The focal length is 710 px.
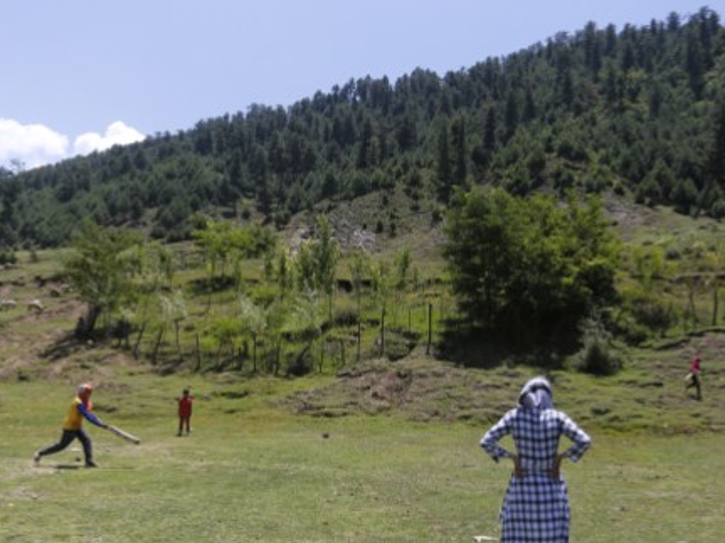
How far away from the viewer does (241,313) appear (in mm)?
51543

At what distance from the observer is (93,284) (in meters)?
53.7

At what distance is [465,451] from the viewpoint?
86.0ft

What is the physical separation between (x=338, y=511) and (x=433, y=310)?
41.6 metres

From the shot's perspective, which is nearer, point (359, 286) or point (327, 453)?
point (327, 453)

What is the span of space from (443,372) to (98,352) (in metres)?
25.1

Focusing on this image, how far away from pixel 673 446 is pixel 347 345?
84.0ft

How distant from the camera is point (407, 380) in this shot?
1572 inches

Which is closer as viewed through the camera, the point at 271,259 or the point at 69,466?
the point at 69,466

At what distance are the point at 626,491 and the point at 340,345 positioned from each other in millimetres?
32392

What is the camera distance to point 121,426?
33098 mm

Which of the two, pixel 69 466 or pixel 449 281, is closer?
pixel 69 466

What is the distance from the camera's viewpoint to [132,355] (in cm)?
5003

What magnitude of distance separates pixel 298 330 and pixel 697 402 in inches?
1022

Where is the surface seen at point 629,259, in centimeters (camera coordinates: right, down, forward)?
(2282, -93, 6085)

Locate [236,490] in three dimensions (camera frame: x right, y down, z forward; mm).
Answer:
(-3002, 5213, 16716)

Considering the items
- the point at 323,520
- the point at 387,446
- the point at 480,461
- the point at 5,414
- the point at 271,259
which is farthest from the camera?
the point at 271,259

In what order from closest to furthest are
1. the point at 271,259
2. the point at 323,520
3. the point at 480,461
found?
1. the point at 323,520
2. the point at 480,461
3. the point at 271,259

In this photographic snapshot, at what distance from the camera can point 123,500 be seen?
14.8 m

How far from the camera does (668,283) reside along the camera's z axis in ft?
190

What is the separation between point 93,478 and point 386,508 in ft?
25.3

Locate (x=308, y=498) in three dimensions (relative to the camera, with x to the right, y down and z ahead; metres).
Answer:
(-1.22, 5.14, 15.84)

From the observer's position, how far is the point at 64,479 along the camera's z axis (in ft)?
56.3
